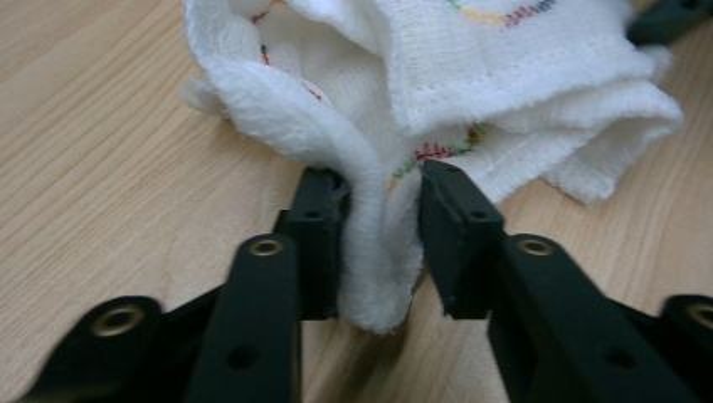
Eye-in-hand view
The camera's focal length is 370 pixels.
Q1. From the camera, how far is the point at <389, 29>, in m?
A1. 0.089 meters.

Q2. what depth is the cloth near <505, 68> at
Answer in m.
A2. 0.094 meters.

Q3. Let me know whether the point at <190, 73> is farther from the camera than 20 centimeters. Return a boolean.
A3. False

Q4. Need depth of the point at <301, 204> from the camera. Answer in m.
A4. 0.079 meters.

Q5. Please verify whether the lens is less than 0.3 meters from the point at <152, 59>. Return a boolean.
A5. True

